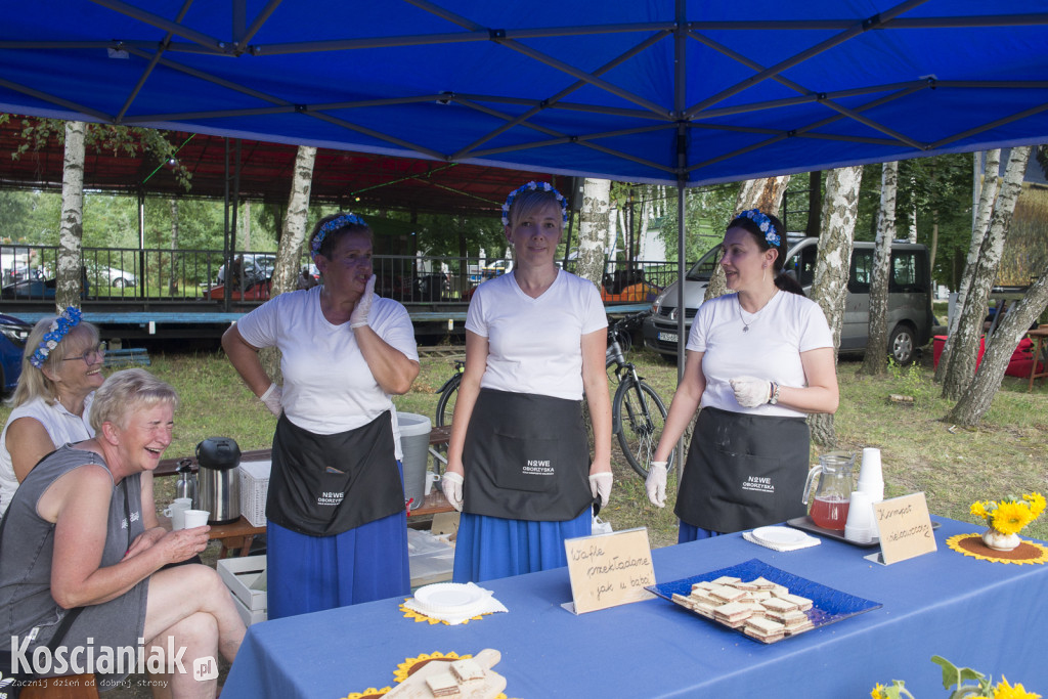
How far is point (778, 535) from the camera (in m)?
2.156
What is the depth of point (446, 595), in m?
1.649
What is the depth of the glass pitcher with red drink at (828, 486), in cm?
222.5
